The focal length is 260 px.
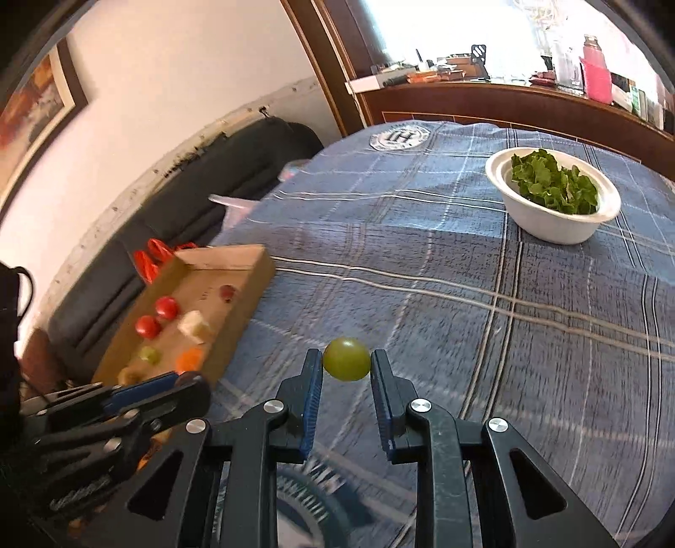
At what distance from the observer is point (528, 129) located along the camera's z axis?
0.457 m

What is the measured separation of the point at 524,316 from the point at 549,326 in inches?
0.89

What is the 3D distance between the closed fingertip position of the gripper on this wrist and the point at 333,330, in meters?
0.087

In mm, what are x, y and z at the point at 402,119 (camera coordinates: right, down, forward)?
(226, -668, 846)

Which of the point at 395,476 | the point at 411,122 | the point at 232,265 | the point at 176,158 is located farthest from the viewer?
the point at 176,158

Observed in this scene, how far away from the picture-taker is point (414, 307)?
0.660 feet

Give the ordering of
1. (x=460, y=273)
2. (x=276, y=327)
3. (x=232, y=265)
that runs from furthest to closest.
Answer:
(x=232, y=265)
(x=276, y=327)
(x=460, y=273)

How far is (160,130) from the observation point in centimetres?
89.2

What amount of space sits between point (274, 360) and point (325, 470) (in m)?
0.105

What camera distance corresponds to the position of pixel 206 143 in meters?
1.061

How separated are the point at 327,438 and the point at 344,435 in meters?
0.012

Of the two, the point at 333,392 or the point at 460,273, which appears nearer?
the point at 333,392

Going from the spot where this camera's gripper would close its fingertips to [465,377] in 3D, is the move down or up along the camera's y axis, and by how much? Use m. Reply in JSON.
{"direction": "down", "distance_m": 0.021}

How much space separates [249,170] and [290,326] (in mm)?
1079

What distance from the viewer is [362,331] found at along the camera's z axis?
20.4cm

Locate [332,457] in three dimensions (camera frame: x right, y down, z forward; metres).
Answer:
(-0.008, 0.110, 0.145)

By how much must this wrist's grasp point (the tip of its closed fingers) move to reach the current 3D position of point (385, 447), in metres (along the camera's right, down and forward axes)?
(0.012, 0.013, -0.058)

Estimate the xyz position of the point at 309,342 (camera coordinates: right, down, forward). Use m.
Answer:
(-0.029, 0.044, 0.215)

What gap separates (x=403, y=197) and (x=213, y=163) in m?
1.059

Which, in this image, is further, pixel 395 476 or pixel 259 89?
pixel 259 89

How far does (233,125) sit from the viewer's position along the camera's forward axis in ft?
3.561

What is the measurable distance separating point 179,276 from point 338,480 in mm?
378

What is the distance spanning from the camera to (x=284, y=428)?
7.3 cm

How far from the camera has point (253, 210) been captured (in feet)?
1.447

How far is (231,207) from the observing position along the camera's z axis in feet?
2.680

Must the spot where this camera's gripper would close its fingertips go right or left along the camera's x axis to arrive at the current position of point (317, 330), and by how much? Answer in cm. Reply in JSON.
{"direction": "left", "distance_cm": 2.4}

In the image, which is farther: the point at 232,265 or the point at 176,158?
the point at 176,158
